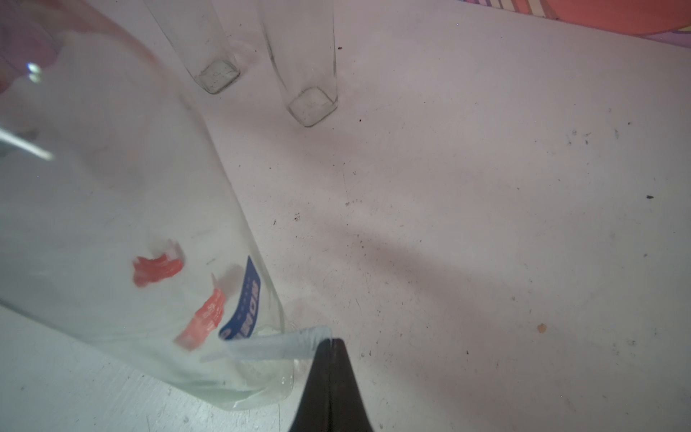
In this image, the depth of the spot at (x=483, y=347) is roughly 0.20 m.
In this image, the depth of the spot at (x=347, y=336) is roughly 0.20 m.
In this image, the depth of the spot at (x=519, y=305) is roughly 0.21 m.
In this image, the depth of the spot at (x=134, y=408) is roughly 0.20 m.
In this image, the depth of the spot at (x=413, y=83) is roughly 0.31 m.
